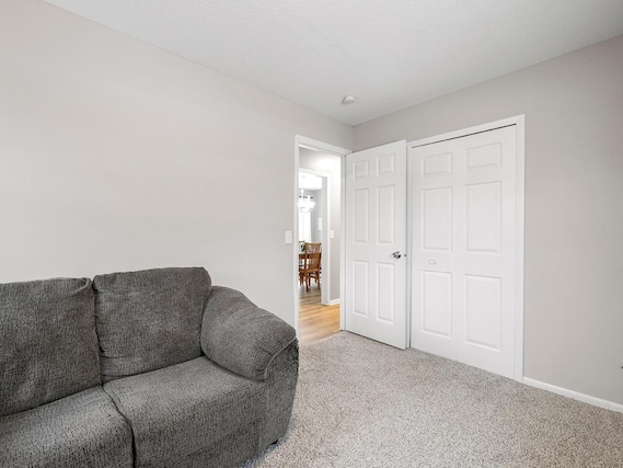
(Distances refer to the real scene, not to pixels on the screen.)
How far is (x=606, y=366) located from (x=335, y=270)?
331 centimetres

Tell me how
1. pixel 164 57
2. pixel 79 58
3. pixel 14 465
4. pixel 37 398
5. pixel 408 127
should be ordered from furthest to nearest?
pixel 408 127 > pixel 164 57 > pixel 79 58 > pixel 37 398 > pixel 14 465

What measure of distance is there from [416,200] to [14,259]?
9.84ft

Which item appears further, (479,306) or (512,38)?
(479,306)

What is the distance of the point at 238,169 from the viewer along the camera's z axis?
2574mm

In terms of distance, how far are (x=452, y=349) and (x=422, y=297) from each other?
52 cm

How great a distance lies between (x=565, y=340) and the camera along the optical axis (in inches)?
84.3

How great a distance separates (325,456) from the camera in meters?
1.52

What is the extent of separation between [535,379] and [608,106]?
1.99m

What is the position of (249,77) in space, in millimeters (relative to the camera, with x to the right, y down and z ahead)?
(-520, -1309, 2533)

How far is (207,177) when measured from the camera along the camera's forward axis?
7.86 feet

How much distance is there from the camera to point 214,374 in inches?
60.9

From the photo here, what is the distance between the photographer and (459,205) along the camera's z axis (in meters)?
2.68

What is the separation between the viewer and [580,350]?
208cm

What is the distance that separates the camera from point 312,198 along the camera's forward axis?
9595mm

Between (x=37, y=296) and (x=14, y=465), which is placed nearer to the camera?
(x=14, y=465)

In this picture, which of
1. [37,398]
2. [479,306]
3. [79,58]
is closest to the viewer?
[37,398]

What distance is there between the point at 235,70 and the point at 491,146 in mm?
2184

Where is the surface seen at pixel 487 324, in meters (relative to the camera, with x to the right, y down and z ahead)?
(1.49, 0.77, 2.52)

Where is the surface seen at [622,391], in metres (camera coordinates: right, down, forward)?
(2.02, 1.02, 1.92)

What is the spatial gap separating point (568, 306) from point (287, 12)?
271 cm

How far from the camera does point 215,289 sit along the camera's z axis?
6.82 ft

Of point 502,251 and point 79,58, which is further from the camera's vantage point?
point 502,251
